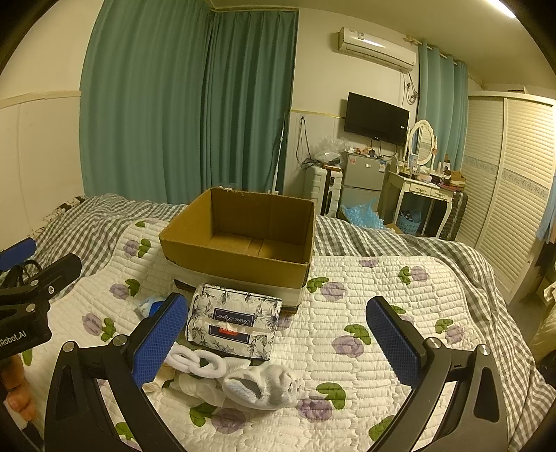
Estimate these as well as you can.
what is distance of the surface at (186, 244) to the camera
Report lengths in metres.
0.27 m.
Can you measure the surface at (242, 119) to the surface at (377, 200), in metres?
1.57 m.
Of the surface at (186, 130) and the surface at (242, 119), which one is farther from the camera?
The surface at (242, 119).
